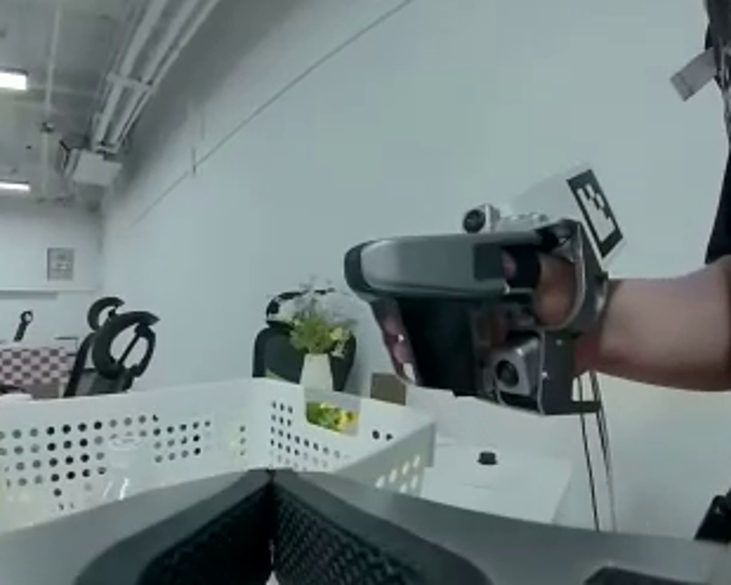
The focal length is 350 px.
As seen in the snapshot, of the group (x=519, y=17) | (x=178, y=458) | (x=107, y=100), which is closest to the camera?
(x=178, y=458)

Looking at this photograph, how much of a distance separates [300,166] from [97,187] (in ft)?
16.94

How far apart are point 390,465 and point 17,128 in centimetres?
540.0

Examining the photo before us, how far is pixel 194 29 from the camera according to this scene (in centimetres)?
165.2

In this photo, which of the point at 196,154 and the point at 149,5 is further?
the point at 196,154

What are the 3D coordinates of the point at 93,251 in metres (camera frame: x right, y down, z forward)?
(-4.723, -0.764, 5.046)

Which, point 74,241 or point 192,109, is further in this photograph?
point 74,241

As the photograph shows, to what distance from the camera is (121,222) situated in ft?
12.68

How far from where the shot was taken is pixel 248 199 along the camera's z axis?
1830 mm

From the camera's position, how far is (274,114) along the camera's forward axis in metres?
1.68

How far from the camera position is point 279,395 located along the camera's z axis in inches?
16.68

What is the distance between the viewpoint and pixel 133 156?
3.53 metres

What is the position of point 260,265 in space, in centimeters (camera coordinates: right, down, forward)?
(-52.9, -14.1, 175.7)

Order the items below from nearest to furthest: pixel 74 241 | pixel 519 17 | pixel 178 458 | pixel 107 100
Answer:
pixel 178 458 → pixel 519 17 → pixel 107 100 → pixel 74 241

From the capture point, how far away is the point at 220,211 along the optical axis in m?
2.04

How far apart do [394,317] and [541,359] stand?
0.09 meters

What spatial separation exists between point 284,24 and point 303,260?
51.20 inches

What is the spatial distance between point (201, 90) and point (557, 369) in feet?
9.43

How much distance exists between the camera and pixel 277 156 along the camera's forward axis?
166.4cm

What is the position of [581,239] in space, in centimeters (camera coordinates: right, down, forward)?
(12.5, -3.0, 20.0)

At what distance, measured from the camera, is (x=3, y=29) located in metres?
1.60

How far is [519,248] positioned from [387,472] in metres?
0.17

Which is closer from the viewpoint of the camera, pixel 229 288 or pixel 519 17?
pixel 519 17
